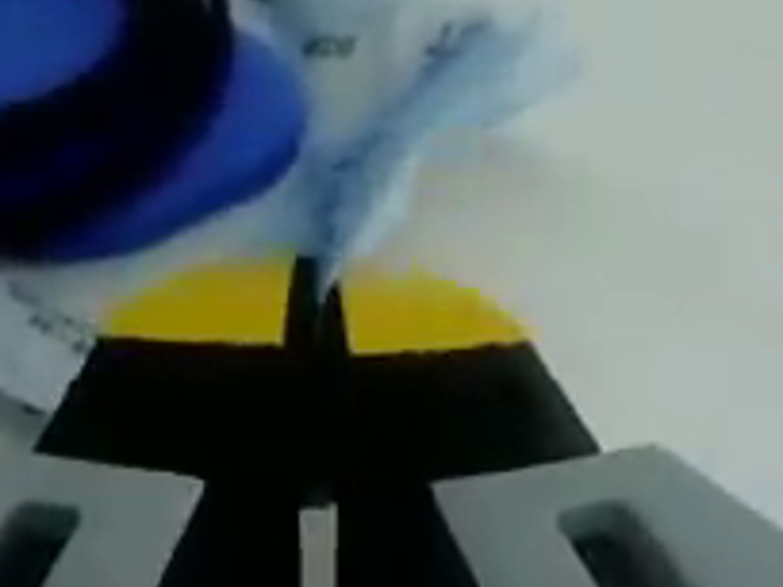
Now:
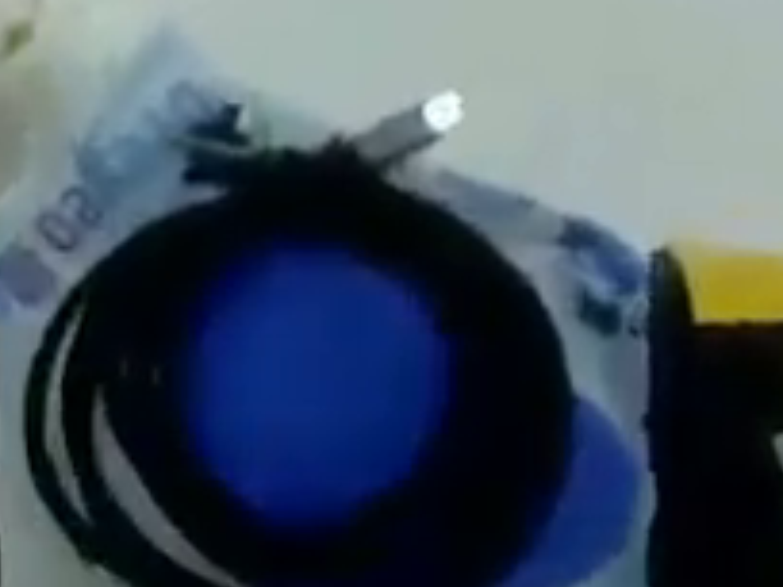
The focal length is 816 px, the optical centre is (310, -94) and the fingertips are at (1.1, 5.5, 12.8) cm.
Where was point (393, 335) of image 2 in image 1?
[82, 1]
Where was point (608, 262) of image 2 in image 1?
out of view
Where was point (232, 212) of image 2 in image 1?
out of view
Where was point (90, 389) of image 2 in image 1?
out of view
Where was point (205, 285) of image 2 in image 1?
out of view
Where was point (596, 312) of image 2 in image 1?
out of view
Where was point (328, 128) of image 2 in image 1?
out of view
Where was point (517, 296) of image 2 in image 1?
out of view
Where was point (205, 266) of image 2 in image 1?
out of view
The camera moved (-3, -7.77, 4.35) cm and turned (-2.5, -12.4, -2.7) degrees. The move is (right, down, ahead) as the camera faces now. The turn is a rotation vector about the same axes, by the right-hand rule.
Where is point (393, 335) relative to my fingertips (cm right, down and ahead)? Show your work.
Match in image 1: (82, 1)
Lens distortion: too large to triangulate
Depth ≈ 15.4 cm
Right of the camera ≈ 1.7 cm
Down from the camera ≈ 9.0 cm
Offset = (right, down, depth) − fingertips = (1.7, 9.0, 15.4) − (1.1, 5.5, 12.8) = (0.6, 3.5, 2.6) cm
Is that point where the fingertips would close? no
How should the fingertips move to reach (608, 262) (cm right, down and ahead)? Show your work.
Match in image 1: out of view, so can't triangulate
Depth ≈ 15.9 cm
Right of the camera ≈ 6.6 cm
Down from the camera ≈ 7.9 cm
Offset = (right, down, depth) − fingertips = (6.6, 7.9, 15.9) − (1.1, 5.5, 12.8) = (5.5, 2.4, 3.1) cm
Is that point where the fingertips would close? no
